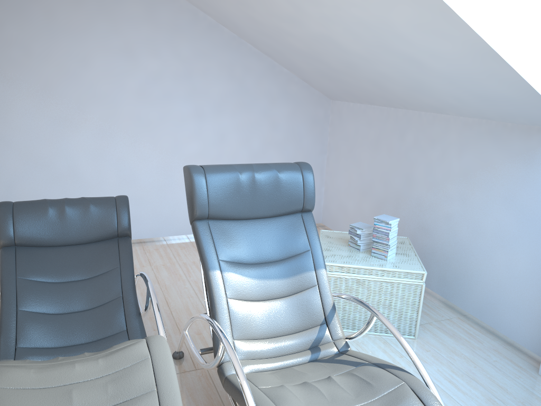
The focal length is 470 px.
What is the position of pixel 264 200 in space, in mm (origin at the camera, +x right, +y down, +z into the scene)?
(-34, -13, 2611)

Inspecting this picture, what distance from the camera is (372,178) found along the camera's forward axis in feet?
15.3

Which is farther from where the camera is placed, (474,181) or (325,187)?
(325,187)

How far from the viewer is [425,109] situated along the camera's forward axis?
152 inches

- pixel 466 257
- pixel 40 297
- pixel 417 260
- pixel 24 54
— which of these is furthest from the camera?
pixel 24 54

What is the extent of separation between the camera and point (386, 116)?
4.40m

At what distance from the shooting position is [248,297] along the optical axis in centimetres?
241

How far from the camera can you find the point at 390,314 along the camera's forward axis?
327 centimetres

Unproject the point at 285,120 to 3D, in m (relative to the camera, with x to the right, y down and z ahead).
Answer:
(0.16, -0.91, 5.15)

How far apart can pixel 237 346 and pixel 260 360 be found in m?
0.13

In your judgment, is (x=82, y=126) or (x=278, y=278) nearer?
(x=278, y=278)

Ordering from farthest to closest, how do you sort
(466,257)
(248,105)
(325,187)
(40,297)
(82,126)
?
1. (325,187)
2. (248,105)
3. (82,126)
4. (466,257)
5. (40,297)

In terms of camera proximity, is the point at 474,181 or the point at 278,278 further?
the point at 474,181

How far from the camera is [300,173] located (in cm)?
269

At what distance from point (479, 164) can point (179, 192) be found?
9.47 feet

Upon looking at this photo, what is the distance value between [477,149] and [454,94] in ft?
1.63

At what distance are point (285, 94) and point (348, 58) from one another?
1.51m

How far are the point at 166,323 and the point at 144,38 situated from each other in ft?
8.68

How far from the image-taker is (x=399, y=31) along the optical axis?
8.88ft

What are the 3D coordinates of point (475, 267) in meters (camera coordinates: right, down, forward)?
(1.55, 0.49, 3.53)

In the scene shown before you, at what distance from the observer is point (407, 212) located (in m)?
4.21

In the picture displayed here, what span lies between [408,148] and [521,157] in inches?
44.9

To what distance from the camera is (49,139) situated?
428 centimetres
